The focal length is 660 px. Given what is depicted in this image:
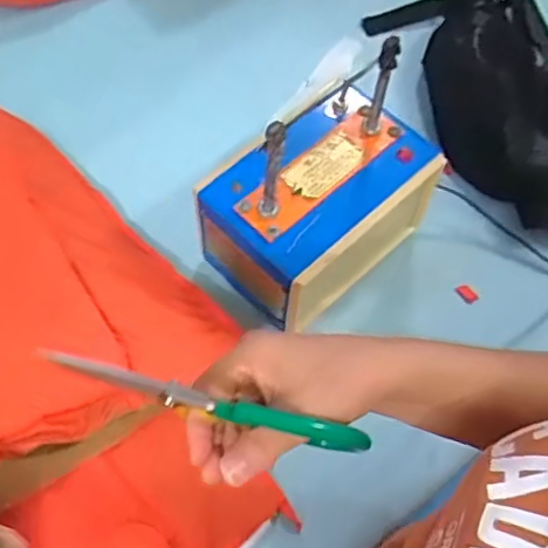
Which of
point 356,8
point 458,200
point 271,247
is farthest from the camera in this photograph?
point 356,8

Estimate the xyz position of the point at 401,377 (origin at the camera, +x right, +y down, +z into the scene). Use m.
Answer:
(0.067, 0.056, 0.355)

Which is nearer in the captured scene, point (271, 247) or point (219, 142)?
point (271, 247)

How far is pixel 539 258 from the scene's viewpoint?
2.141 feet

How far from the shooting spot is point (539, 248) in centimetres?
65.7

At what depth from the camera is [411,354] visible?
1.184 ft

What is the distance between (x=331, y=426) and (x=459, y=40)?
1.809ft

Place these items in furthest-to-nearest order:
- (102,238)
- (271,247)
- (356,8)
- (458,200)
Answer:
(356,8) > (458,200) > (102,238) > (271,247)

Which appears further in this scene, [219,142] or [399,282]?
[219,142]

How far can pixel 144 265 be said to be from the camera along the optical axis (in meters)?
0.587

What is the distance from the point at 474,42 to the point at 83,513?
0.597 m

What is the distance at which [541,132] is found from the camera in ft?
2.097

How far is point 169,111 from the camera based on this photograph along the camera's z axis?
2.414 feet

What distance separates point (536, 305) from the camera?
645 millimetres

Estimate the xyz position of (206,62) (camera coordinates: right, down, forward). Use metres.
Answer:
(-0.078, -0.237, 0.752)

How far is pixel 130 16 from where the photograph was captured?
71.5 centimetres

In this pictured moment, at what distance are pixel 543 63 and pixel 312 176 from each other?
296mm

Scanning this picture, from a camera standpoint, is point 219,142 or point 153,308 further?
point 219,142

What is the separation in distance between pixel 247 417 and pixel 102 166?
19.36 inches

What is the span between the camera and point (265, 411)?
0.317 metres

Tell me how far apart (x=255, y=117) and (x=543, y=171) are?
30.6 cm

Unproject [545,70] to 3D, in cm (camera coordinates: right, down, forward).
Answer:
(26.2, -19.7, 67.4)

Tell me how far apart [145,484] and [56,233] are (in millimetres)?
226
